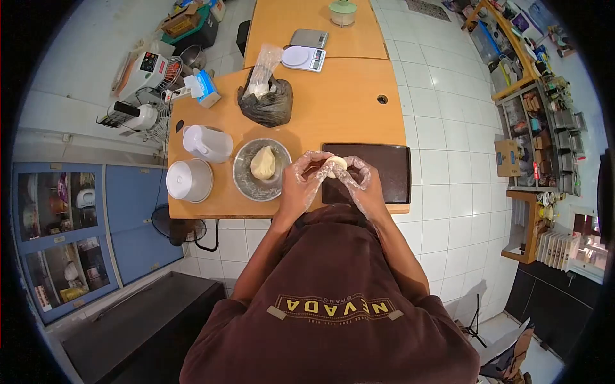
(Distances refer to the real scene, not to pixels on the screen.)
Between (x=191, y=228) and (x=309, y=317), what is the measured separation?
1.61 m

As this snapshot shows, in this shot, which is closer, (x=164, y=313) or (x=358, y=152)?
(x=358, y=152)

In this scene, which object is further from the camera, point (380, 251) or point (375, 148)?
point (375, 148)

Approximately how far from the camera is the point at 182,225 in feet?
4.46

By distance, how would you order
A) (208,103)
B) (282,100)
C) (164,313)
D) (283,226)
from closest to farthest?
(283,226) → (282,100) → (208,103) → (164,313)

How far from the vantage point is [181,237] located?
1346 millimetres

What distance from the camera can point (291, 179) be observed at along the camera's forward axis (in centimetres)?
34.9

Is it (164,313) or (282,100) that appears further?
(164,313)

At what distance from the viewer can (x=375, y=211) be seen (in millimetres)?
351

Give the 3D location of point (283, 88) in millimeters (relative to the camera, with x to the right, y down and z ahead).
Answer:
(-109, -428, 673)

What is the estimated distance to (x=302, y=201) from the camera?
350 mm

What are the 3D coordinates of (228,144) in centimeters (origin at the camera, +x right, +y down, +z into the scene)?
(-35.3, -23.4, 76.9)

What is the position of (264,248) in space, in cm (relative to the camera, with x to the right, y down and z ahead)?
(-9.4, 9.6, 37.4)

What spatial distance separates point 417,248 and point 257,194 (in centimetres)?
136.2

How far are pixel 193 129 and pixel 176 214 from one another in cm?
49.1

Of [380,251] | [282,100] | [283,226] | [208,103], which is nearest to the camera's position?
[283,226]

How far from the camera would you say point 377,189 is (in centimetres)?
35.8

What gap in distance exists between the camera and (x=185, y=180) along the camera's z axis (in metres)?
0.70

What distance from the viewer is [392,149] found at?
2.488 ft

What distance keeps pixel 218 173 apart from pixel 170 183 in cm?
23.7

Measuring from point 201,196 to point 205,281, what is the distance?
1.18m

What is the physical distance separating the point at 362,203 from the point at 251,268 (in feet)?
0.84

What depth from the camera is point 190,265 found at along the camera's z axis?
1579mm
